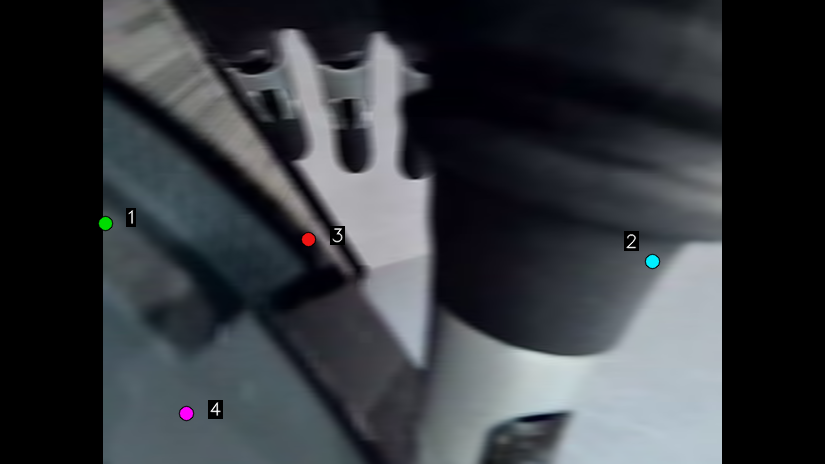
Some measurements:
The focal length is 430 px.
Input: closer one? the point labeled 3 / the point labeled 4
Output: The point labeled 4.
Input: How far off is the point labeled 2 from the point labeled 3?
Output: 6.5 centimeters.
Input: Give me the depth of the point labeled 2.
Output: 6.2 centimeters.
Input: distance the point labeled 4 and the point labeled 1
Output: 3.6 centimeters.
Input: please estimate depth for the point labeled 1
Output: 7.3 centimeters.
